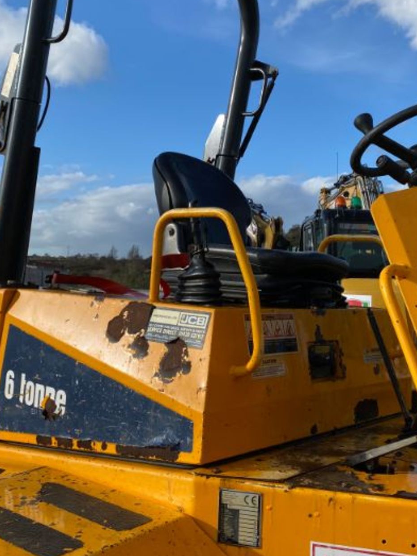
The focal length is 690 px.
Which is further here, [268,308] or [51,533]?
[268,308]

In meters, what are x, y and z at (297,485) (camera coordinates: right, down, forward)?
(0.26, 0.60, 2.03)

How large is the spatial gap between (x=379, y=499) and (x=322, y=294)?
4.08ft

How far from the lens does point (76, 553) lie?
186 cm

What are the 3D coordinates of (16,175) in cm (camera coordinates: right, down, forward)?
(-84, -45, 303)

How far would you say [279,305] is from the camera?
2.87 meters

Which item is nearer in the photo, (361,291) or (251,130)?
(251,130)

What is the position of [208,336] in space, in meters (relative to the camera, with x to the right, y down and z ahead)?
(0.00, 0.19, 2.24)

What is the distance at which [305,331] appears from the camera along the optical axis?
2.66m

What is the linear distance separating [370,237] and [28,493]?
2153 millimetres

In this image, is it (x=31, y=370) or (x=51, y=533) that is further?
(x=31, y=370)

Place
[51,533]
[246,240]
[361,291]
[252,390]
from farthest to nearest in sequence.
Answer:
[361,291]
[246,240]
[252,390]
[51,533]

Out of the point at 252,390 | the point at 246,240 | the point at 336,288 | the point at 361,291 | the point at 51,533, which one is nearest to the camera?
the point at 51,533

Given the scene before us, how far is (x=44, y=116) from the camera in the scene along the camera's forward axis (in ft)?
10.3

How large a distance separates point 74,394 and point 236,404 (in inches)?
23.4

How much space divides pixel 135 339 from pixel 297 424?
0.67 m

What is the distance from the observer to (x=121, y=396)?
235 cm

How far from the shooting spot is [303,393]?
2.57m

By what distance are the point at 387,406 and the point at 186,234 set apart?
1.19 meters

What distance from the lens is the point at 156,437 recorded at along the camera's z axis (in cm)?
225

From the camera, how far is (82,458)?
2.41 meters

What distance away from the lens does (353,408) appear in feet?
9.30

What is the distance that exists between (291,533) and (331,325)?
1014 millimetres
